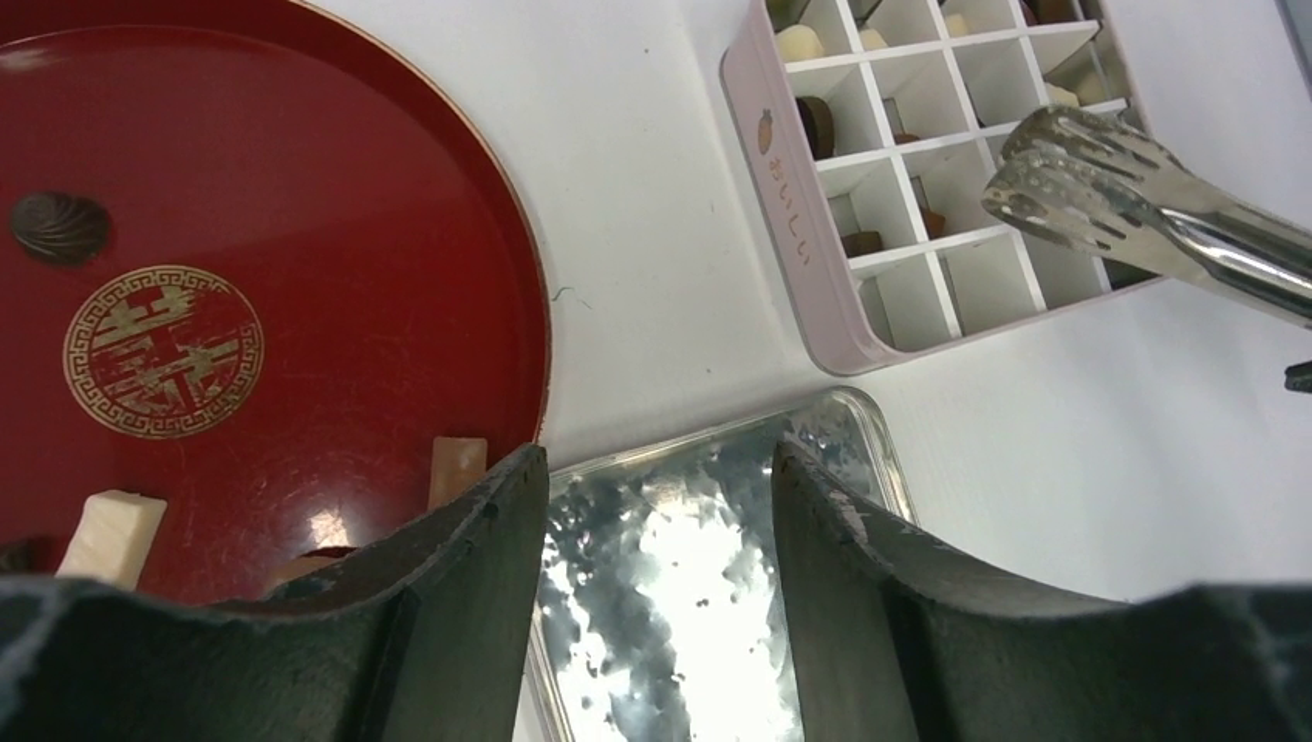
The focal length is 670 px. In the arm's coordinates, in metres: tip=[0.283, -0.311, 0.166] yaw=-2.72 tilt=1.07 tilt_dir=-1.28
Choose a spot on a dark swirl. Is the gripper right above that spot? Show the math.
Dark swirl: at (56, 220)
Going straight down, the gripper lands at: (583, 473)
Error right in the image ≈ -0.201 m
Error up in the image ≈ 0.094 m
Image right, in the arm's axes = (cos(yaw), sin(yaw)) = (cos(-2.72), sin(-2.72)) = (-0.912, -0.409)
Image up, in the arm's axes = (-sin(yaw), cos(yaw)) = (0.409, -0.912)
Move = error right * image right + error up * image up = -0.201 * (-0.912, -0.409) + 0.094 * (0.409, -0.912) = (0.222, -0.004) m
Goal = tip + move = (0.283, -0.311) + (0.222, -0.004) = (0.505, -0.315) m
Distance to move = sqrt(0.222^2 + (-0.004)^2) = 0.222 m
Lined up (within 0.02 m)? 0.222 >= 0.02, so no
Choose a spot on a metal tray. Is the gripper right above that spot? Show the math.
Metal tray: at (658, 645)
Going straight down, the gripper lands at: (583, 473)
Error right in the image ≈ 0.034 m
Error up in the image ≈ -0.076 m
Image right, in the arm's axes = (cos(yaw), sin(yaw)) = (cos(-2.72), sin(-2.72)) = (-0.912, -0.409)
Image up, in the arm's axes = (-sin(yaw), cos(yaw)) = (0.409, -0.912)
Move = error right * image right + error up * image up = 0.034 * (-0.912, -0.409) + (-0.076) * (0.409, -0.912) = (-0.062, 0.055) m
Goal = tip + move = (0.283, -0.311) + (-0.062, 0.055) = (0.221, -0.256) m
Distance to move = sqrt((-0.062)^2 + 0.055^2) = 0.083 m
Lined up (within 0.02 m)? 0.083 >= 0.02, so no
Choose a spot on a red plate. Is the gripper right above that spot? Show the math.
Red plate: at (293, 328)
Going straight down, the gripper lands at: (583, 473)
Error right in the image ≈ -0.122 m
Error up in the image ≈ 0.060 m
Image right, in the arm's axes = (cos(yaw), sin(yaw)) = (cos(-2.72), sin(-2.72)) = (-0.912, -0.409)
Image up, in the arm's axes = (-sin(yaw), cos(yaw)) = (0.409, -0.912)
Move = error right * image right + error up * image up = -0.122 * (-0.912, -0.409) + 0.060 * (0.409, -0.912) = (0.136, -0.005) m
Goal = tip + move = (0.283, -0.311) + (0.136, -0.005) = (0.419, -0.316) m
Distance to move = sqrt(0.136^2 + (-0.005)^2) = 0.136 m
Lined up (within 0.02 m)? 0.136 >= 0.02, so no
